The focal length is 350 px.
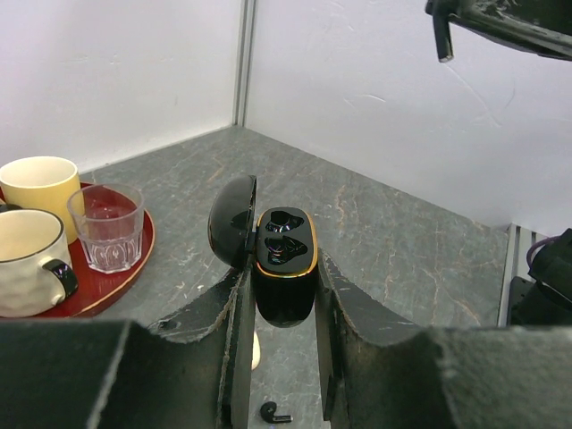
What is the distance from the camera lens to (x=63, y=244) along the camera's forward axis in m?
0.368

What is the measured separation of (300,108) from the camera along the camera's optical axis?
879mm

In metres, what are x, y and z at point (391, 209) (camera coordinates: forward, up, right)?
(0.706, 0.013, 0.203)

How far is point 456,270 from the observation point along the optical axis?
22.47 inches

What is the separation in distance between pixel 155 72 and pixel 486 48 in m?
0.640

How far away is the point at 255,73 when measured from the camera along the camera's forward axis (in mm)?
912

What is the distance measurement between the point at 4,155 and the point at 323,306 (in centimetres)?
64.7

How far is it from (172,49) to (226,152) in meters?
0.237

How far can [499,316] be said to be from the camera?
494 millimetres

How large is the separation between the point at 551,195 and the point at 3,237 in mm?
877

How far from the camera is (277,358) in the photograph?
1.264 feet

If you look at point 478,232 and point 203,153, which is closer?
point 478,232

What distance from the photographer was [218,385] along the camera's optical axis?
6.5 centimetres

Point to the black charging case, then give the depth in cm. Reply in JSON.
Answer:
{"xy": [284, 269], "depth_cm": 11.7}

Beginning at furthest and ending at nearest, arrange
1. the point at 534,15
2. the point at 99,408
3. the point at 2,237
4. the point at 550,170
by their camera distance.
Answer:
the point at 550,170 → the point at 2,237 → the point at 534,15 → the point at 99,408

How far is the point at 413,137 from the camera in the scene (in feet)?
2.493

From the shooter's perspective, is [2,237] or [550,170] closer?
[2,237]

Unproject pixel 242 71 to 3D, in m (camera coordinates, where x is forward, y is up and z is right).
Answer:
(0.911, 0.379, -0.127)
